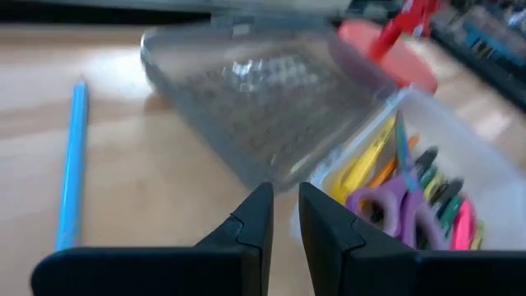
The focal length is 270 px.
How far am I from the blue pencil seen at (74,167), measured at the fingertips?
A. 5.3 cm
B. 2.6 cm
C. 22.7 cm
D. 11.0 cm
D.
